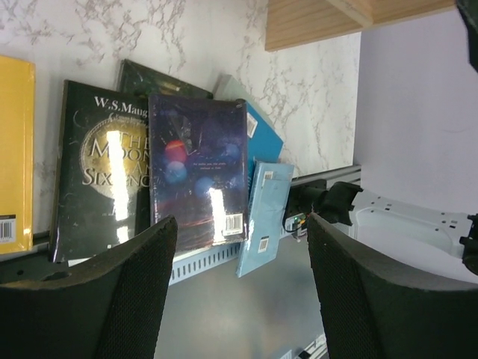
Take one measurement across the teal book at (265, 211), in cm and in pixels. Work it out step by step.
Real size ~ 21.6 cm
Endpoints: (254, 269), (275, 163)
Size in pixels = sqrt((275 - 254)**2 + (269 - 163)**2) = 108 px
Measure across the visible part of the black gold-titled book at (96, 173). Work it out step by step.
Real size ~ 11.1 cm
Endpoints: (57, 170), (148, 179)
Size in pixels = sqrt((148 - 57)**2 + (179 - 170)**2) = 91 px
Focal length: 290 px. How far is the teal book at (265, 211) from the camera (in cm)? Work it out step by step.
Depth = focal length * real size / size in pixels = 290 * 21.6 / 108 = 58.0 cm
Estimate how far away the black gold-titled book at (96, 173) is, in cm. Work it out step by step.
Depth = focal length * real size / size in pixels = 290 * 11.1 / 91 = 35.4 cm
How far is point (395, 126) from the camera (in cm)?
81.6
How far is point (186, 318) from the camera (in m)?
0.54
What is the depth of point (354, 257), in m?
0.09
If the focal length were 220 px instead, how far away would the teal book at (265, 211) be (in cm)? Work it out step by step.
Depth = focal length * real size / size in pixels = 220 * 21.6 / 108 = 44.0 cm
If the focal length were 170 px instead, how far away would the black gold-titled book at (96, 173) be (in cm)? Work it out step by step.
Depth = focal length * real size / size in pixels = 170 * 11.1 / 91 = 20.7 cm
